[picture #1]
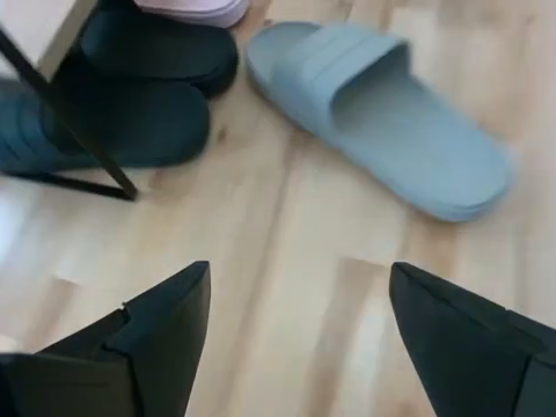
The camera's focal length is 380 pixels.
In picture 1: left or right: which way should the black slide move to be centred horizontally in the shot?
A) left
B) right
B

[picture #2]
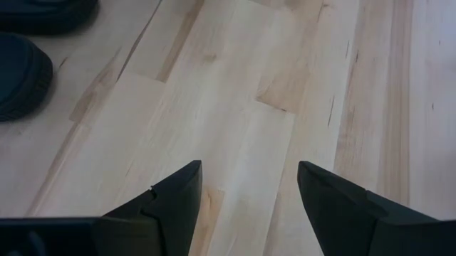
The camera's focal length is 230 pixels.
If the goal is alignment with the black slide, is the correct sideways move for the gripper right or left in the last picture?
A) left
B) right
A

